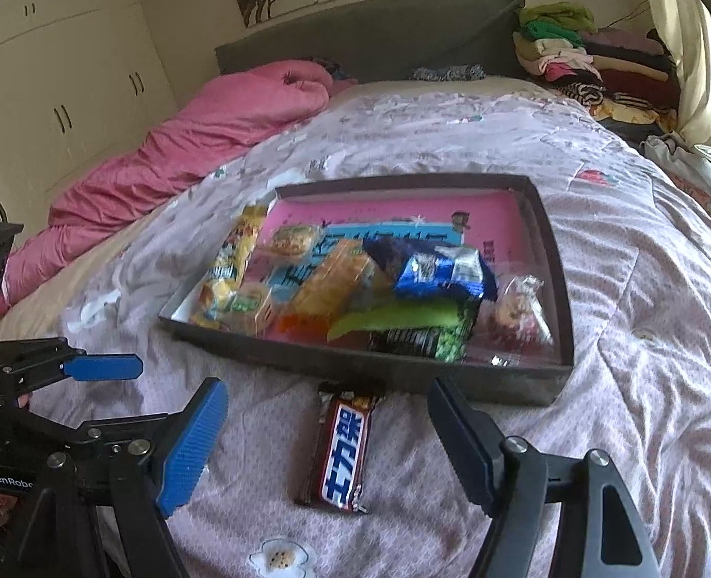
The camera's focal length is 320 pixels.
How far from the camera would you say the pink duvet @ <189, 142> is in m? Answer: 0.648 m
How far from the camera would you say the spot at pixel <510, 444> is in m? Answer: 0.074 m
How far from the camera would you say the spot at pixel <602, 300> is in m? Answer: 0.187 m
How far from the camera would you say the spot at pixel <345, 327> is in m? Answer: 0.182 m
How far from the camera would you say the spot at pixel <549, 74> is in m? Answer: 1.049 m
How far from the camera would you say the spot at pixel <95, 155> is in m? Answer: 1.575 m
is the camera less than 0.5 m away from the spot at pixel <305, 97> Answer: No
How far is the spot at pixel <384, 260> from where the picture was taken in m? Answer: 0.193 m
